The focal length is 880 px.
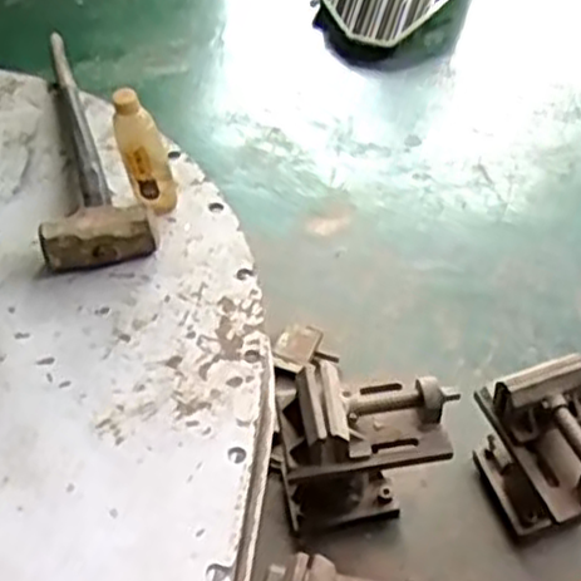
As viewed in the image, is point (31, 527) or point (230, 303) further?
point (230, 303)

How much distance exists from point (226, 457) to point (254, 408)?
75mm

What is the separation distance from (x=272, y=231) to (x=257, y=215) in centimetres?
6.5

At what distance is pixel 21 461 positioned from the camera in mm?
1050

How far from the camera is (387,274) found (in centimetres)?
199.0

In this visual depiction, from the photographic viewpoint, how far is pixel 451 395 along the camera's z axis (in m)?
1.41

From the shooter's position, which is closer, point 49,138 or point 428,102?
point 49,138

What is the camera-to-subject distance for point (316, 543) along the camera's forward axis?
1.52 m

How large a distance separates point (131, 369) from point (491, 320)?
0.98 metres

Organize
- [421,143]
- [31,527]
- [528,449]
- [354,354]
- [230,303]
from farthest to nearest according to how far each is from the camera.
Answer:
[421,143] → [354,354] → [528,449] → [230,303] → [31,527]

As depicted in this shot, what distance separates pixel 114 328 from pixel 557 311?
108.5cm

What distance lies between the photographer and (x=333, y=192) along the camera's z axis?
2104 millimetres

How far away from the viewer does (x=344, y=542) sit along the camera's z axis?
1.52m

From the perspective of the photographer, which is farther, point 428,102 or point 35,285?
point 428,102

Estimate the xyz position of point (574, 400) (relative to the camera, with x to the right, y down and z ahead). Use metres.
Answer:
(0.452, 0.176, 1.370)

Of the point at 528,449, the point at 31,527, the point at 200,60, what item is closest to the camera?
the point at 31,527

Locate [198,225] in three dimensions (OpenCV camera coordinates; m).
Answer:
(-0.131, -0.094, 1.287)

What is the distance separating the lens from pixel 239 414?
107.3cm

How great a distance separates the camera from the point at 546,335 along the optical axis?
1854 millimetres

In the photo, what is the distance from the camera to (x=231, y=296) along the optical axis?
3.945 feet

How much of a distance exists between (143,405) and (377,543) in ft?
2.02

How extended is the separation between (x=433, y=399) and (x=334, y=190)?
2.729 feet

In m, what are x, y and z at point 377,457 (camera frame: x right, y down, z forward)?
(0.138, 0.267, 1.393)
